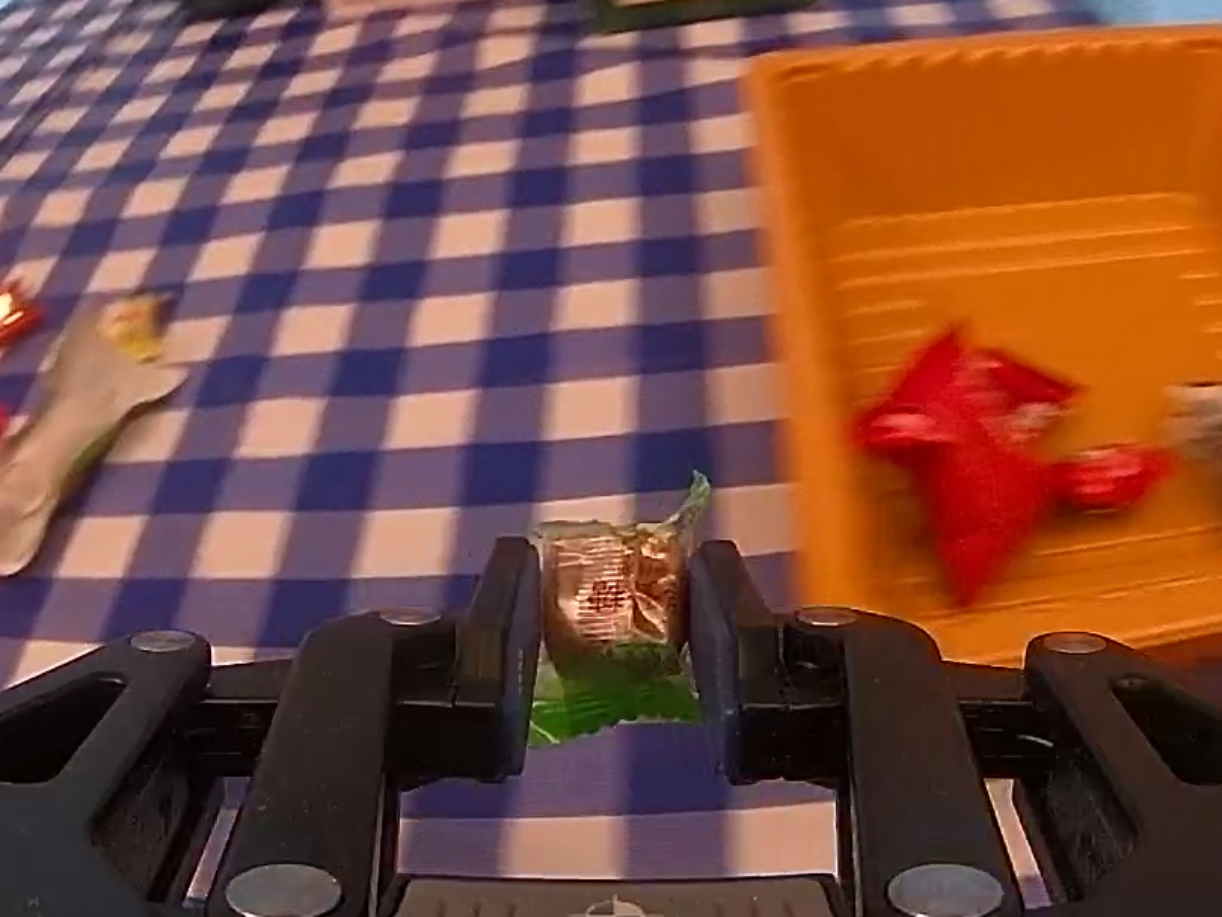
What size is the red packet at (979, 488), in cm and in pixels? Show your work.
Real span ≈ 3.5 cm
Opposite edges: (931, 540), (1020, 444)
Apparent span = sqrt((1020 - 931)^2 + (540 - 444)^2) = 131 px
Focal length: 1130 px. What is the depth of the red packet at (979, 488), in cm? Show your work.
Distance = focal length * real span / apparent span = 1130 * 3.5 / 131 = 30.2 cm
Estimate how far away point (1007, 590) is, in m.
0.295
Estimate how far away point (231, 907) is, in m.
0.055
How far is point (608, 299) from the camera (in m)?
0.427
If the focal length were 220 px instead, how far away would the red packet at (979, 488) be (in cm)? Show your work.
Distance = focal length * real span / apparent span = 220 * 3.5 / 131 = 5.9 cm
